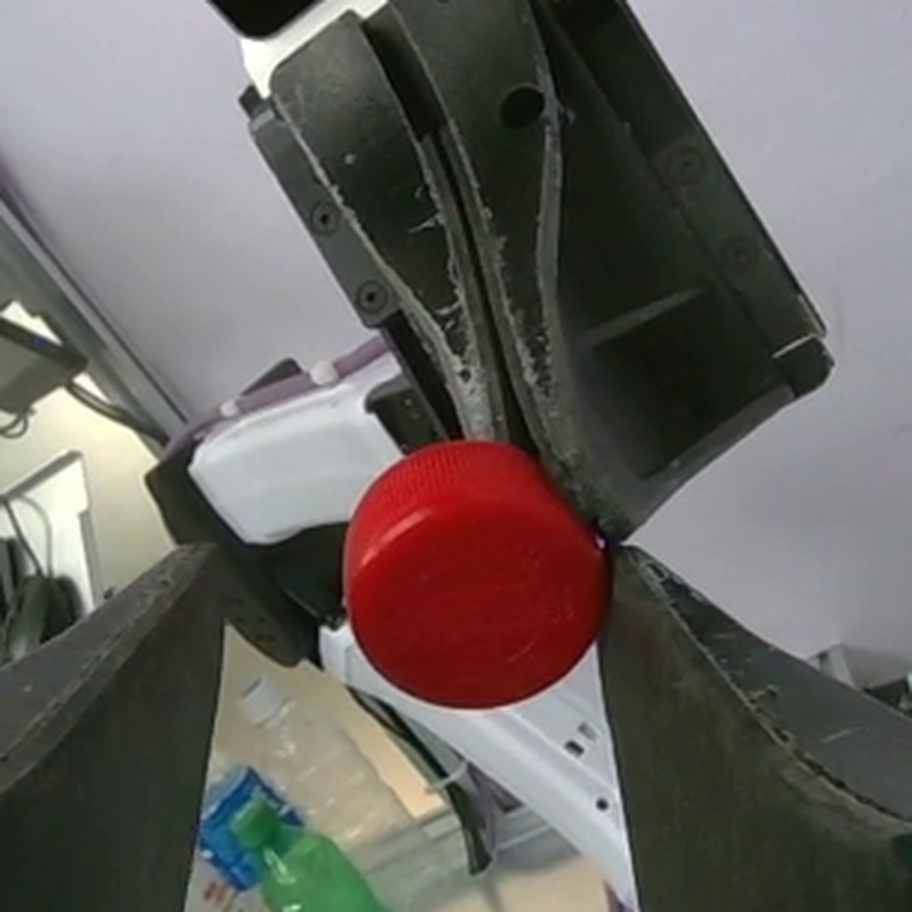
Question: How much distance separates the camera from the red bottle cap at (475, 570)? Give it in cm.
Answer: 13.4 cm.

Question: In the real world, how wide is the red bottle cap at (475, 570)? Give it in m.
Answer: 0.030 m.

